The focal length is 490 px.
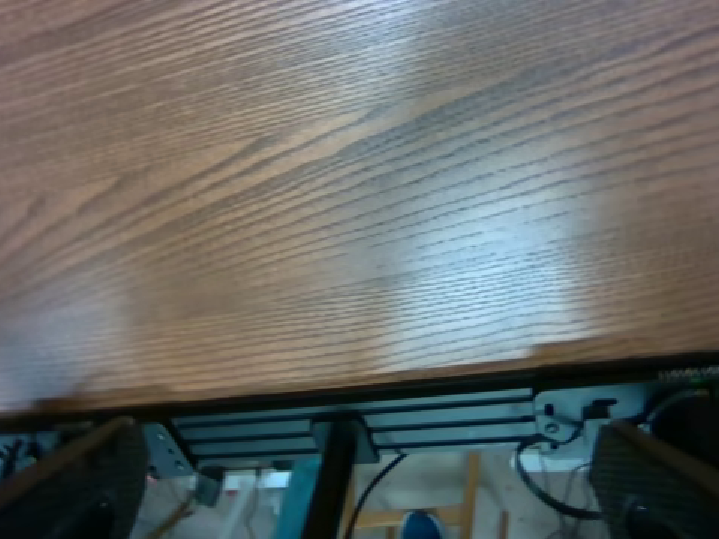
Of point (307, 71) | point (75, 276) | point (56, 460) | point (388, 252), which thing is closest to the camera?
point (56, 460)

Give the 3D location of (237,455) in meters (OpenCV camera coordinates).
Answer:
(-0.108, 0.165, 0.432)

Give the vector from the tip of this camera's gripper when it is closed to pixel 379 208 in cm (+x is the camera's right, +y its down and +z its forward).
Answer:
(1.1, -7.3, 21.2)

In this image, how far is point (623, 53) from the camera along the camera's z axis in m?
0.239

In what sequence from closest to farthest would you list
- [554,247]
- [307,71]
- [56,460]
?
[56,460]
[307,71]
[554,247]

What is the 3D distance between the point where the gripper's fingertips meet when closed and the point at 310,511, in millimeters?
272

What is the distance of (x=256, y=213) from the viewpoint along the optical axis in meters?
0.325

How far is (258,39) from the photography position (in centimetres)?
26.8

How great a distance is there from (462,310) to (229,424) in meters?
0.222

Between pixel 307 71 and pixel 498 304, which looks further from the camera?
pixel 498 304

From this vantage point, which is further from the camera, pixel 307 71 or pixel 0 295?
pixel 0 295

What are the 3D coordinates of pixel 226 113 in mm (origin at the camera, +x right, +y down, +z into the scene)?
(-80, -94, 293)

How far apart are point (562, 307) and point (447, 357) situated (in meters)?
0.089

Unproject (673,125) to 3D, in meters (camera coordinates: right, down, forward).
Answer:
(0.166, -0.077, 0.251)

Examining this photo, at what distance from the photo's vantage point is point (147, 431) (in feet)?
1.396

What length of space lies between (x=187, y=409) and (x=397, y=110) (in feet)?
1.025

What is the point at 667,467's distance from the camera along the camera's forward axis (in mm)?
72

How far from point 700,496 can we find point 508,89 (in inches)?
9.20

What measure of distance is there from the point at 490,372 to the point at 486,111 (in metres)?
0.188

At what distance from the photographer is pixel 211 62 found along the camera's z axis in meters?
0.279

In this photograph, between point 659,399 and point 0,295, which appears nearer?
point 659,399

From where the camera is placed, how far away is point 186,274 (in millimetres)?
363

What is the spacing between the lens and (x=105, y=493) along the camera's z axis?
0.271 ft

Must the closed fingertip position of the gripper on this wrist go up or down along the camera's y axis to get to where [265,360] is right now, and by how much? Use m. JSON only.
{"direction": "down", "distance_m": 0.038}

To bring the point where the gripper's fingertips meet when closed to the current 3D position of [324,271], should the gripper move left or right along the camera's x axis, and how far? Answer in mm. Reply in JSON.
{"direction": "left", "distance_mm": 26}

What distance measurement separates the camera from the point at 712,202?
267mm

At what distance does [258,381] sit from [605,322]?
0.269 m
